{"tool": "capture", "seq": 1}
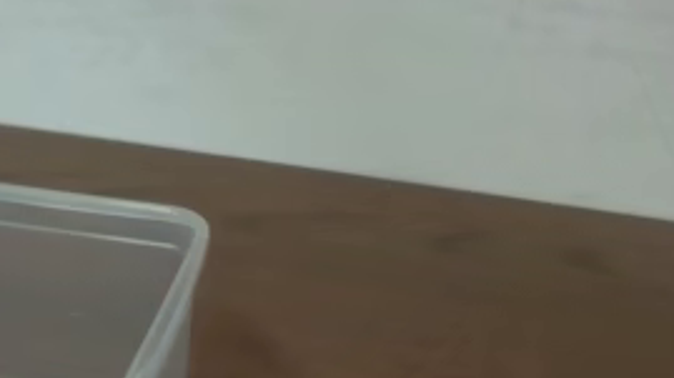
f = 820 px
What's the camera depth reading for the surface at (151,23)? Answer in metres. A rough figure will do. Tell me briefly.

Approximately 0.59 m.

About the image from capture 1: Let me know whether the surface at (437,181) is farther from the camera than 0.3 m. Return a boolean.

true

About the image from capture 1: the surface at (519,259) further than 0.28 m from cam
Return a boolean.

true

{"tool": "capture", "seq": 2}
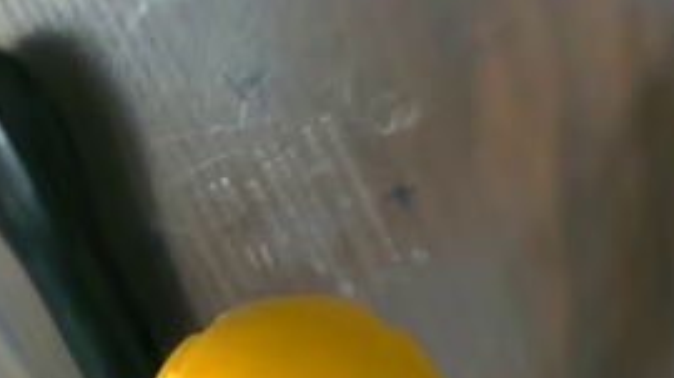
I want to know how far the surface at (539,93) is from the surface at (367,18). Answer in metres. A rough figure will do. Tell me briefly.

Straight line: 0.04 m.

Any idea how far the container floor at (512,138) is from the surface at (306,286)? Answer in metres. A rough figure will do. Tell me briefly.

It's about 0.05 m.

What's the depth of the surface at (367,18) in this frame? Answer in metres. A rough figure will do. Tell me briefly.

Looks like 0.16 m.

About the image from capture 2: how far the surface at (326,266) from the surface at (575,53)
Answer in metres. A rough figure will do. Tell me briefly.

Best guess: 0.06 m.

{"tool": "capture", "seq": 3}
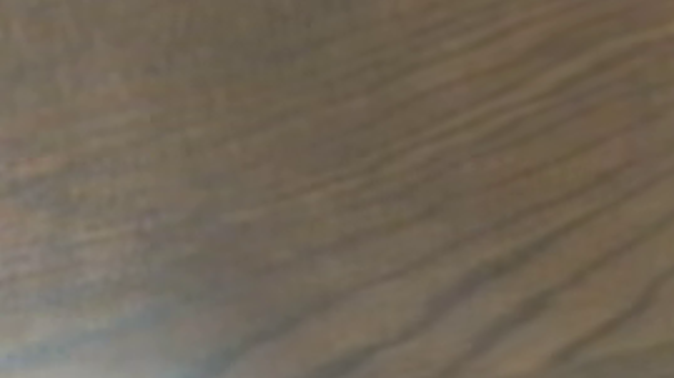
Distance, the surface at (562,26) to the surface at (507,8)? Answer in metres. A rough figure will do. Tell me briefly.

0.02 m

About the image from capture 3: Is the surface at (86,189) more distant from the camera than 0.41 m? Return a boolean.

false

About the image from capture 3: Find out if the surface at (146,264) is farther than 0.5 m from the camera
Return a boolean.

false

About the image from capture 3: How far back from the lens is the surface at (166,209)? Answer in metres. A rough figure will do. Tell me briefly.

Around 0.30 m.

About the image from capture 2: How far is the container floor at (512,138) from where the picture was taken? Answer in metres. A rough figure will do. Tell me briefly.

It's roughly 0.16 m from the lens.

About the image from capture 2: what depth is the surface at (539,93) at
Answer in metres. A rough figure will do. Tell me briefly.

That's 0.16 m.

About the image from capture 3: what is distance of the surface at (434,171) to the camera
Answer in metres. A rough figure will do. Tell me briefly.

Maybe 0.32 m.

